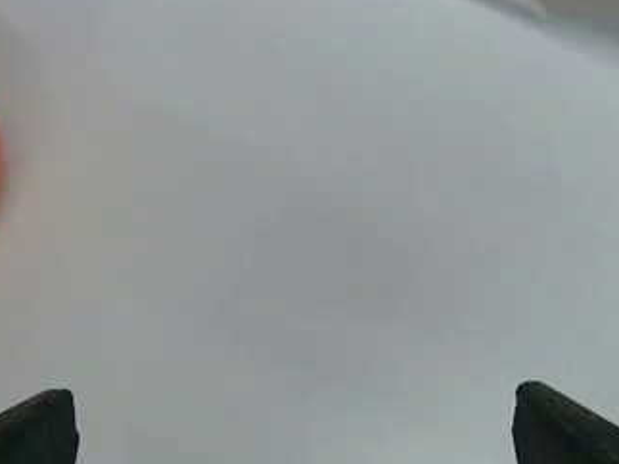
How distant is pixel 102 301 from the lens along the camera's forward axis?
0.405 m

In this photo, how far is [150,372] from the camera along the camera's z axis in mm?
387

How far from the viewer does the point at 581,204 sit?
0.422 m

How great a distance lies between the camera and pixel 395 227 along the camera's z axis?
0.418 m

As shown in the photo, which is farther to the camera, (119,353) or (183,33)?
(183,33)

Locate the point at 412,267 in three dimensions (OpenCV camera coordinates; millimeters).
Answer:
(56, 20, 408)

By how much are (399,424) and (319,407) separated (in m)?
0.041

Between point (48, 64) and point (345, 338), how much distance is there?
24.9 centimetres

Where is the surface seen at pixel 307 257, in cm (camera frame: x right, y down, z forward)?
(-0.1, 1.5, 41.2)

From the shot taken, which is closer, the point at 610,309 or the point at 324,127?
the point at 610,309

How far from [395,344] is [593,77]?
0.676 ft

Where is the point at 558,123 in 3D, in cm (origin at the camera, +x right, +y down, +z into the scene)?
(14.5, -6.2, 44.4)

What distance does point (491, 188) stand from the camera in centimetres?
42.7

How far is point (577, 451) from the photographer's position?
107mm

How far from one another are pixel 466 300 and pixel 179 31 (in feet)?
0.790

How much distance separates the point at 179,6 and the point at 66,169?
0.422 feet

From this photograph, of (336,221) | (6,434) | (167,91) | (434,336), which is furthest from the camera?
(167,91)

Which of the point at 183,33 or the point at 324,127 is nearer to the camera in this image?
the point at 324,127

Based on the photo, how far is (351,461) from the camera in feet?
1.196

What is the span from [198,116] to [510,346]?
0.724ft

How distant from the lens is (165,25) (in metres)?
0.481

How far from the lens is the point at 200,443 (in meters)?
0.370

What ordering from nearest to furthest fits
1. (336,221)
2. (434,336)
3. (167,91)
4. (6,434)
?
(6,434) → (434,336) → (336,221) → (167,91)
